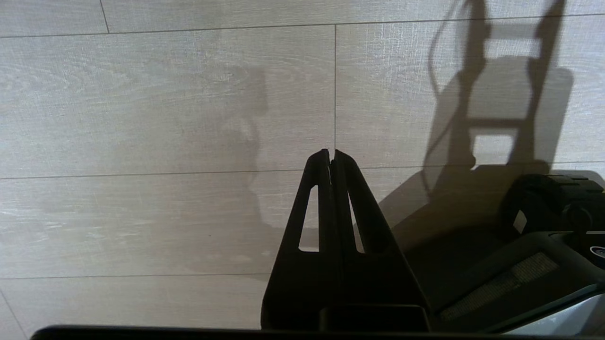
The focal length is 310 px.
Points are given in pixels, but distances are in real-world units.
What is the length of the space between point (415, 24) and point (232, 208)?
366 mm

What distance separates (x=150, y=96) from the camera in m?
0.42

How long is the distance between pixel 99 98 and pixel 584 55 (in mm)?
643

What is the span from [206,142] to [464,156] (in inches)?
14.86

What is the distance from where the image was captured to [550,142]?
1.444 feet

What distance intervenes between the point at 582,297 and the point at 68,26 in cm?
60.6

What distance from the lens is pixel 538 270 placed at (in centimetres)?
27.3

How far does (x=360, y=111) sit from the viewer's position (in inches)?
16.76

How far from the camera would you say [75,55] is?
0.40 meters

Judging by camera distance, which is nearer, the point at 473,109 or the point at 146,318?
the point at 473,109

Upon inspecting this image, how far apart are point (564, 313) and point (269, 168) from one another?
0.36m

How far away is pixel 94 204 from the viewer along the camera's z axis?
0.49m

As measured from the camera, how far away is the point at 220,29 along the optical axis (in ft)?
1.26

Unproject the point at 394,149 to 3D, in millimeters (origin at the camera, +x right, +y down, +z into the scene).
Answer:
(132, -33, 447)

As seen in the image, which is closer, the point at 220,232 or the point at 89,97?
the point at 89,97

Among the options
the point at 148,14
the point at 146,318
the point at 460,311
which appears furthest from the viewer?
the point at 146,318

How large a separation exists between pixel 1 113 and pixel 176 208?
0.27 metres

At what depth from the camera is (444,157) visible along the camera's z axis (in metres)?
0.45

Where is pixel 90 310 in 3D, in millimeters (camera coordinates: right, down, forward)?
(-412, 267, 585)

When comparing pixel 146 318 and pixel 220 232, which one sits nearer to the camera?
pixel 220 232

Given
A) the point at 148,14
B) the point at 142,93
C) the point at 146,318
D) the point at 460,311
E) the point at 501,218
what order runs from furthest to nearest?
the point at 146,318 > the point at 501,218 > the point at 142,93 > the point at 148,14 > the point at 460,311

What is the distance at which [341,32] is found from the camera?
1.263 ft

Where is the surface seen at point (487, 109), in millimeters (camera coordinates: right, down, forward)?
(253, -86, 422)
